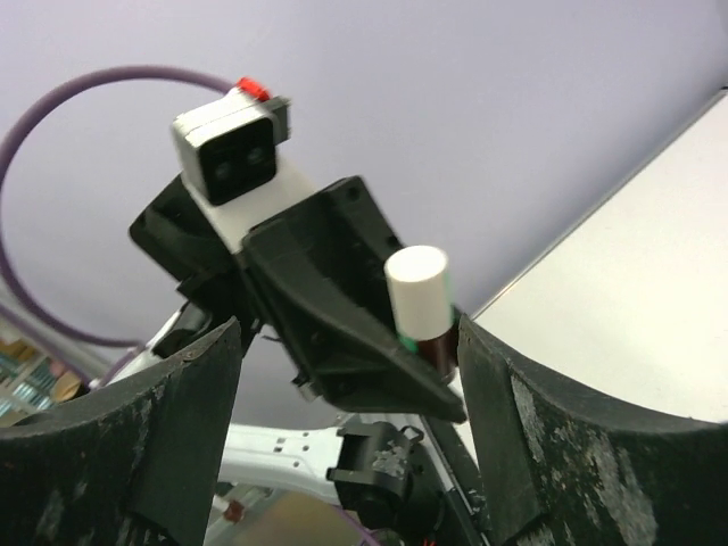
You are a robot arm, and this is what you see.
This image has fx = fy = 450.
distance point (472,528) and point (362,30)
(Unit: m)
The distance is about 0.610 meters.
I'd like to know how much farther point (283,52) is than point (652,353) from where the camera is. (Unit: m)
It's 0.108 meters deeper.
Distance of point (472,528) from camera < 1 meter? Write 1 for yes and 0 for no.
1
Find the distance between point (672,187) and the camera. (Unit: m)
The depth is 0.604 meters.
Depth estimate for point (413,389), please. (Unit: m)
I'd estimate 0.188 meters.
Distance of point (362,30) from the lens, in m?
Estimated at 0.582 meters.
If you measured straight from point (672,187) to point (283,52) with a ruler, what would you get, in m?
I'd say 0.552 meters.
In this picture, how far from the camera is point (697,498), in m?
It's 0.048 meters away.
